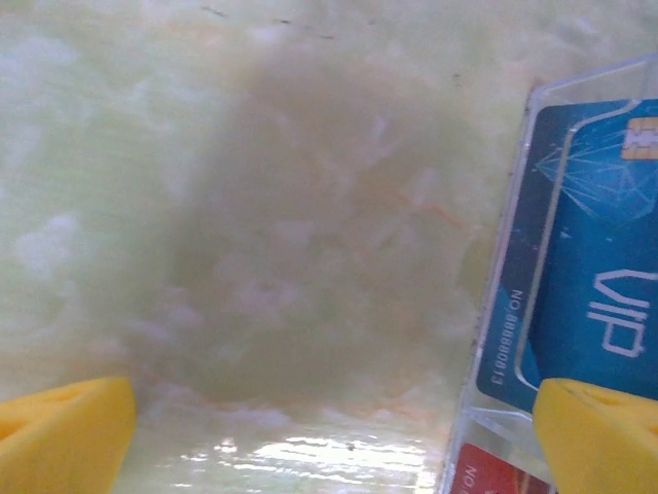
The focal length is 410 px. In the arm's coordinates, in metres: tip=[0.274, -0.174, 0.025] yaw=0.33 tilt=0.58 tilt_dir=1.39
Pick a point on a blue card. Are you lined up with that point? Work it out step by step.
Blue card: pixel (601, 288)
Spot straight below the gripper: (318, 358)
Gap right in the picture: about 0.061 m
Gap up in the picture: about 0.019 m
Picture right, in the arm's axes = (cos(yaw), sin(yaw)) = (cos(0.33), sin(0.33)) = (0.946, 0.324)
Picture up, in the arm's axes = (-sin(yaw), cos(yaw)) = (-0.324, 0.946)
Move = gap right * picture right + gap up * picture up = 0.061 * (0.946, 0.324) + 0.019 * (-0.324, 0.946) = (0.052, 0.038) m
Target = tip + move = (0.274, -0.174) + (0.052, 0.038) = (0.326, -0.136) m
Length of the move = sqrt(0.052^2 + 0.038^2) = 0.064 m
Lined up (within 0.02 m)? 0.064 >= 0.02, so no
